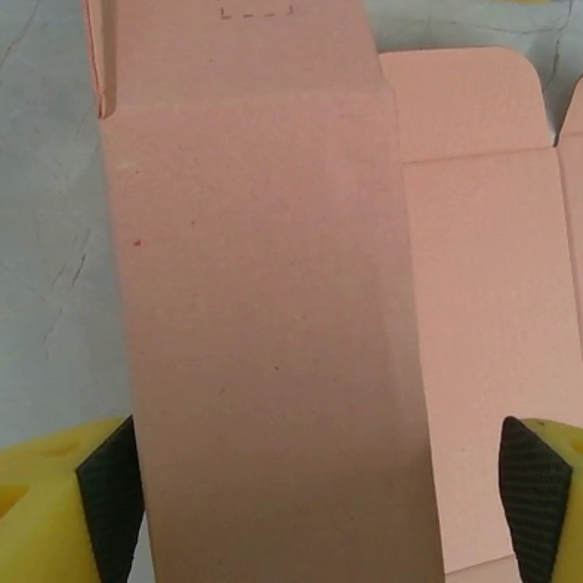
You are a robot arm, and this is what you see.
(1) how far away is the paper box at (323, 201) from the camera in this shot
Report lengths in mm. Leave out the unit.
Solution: 75
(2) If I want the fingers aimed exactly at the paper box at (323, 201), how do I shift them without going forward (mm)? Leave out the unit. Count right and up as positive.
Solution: (0, 43)
